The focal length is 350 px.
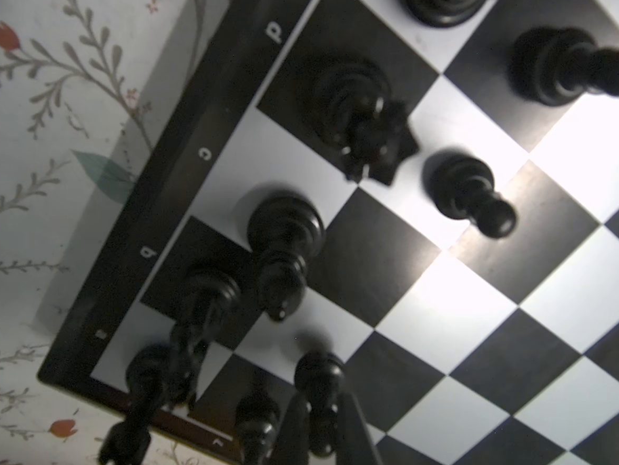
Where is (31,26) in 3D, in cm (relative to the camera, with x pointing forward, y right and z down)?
(9.1, -7.2, -5.0)

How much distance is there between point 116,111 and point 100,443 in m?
0.130

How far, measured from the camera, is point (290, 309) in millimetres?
69

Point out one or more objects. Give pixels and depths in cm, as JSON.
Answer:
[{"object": "black pawn", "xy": [319, 375], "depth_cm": 10.2}]

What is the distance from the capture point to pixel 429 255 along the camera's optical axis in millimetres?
101

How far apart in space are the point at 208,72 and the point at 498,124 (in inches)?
2.82

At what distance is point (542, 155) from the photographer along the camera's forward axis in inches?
3.52

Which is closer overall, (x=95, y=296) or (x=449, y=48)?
(x=449, y=48)

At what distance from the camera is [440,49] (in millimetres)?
79

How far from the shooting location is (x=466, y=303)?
0.108 meters

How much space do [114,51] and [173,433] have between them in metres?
0.116

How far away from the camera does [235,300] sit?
4.02 inches

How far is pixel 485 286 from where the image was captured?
106mm

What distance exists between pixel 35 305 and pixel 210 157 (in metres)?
0.089

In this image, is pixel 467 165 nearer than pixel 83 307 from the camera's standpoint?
Yes

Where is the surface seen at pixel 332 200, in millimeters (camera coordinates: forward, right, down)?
(94, 6, -8)

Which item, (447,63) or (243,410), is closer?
(447,63)

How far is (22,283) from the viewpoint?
123 mm
